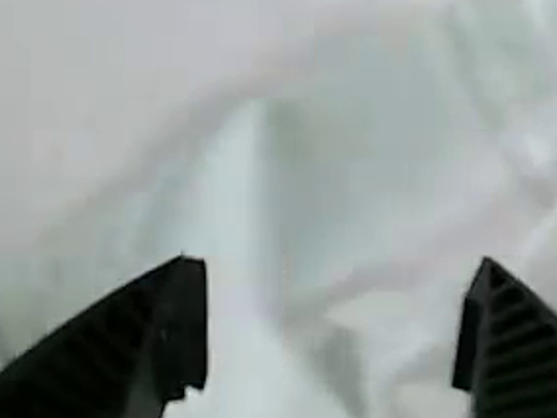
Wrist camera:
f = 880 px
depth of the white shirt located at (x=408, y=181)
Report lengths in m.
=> 0.254 meters
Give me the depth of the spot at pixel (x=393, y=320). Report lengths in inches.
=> 9.9 inches
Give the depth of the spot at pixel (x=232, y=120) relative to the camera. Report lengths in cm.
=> 25.6 centimeters
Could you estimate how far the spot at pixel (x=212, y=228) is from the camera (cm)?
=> 25.4 centimeters
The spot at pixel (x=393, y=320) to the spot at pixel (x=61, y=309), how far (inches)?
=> 3.7 inches
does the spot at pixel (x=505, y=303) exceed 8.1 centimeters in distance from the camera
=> yes
